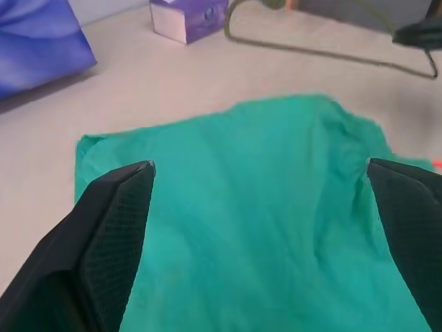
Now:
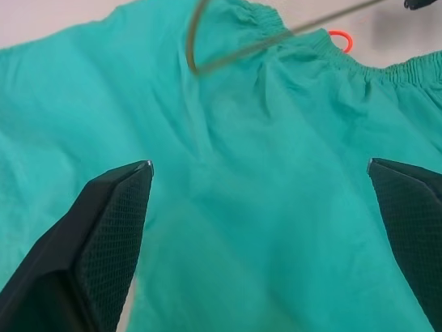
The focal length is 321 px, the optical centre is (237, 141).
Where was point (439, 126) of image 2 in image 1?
out of view
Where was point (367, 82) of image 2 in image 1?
out of view
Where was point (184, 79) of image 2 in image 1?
[293, 186]
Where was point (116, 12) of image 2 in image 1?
[237, 108]
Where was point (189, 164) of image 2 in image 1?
[292, 275]
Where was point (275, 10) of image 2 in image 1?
[380, 126]
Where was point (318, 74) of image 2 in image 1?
hidden
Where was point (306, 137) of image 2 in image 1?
hidden
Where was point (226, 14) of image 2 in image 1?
[334, 125]
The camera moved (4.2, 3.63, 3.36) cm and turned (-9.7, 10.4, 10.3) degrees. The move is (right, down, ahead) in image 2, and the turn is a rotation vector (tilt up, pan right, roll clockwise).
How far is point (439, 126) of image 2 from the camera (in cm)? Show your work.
Match in image 1: out of view, so can't triangulate
Estimated depth ≈ 24.4 cm
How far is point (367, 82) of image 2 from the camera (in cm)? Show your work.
Match in image 1: out of view, so can't triangulate
Estimated depth ≈ 26.3 cm
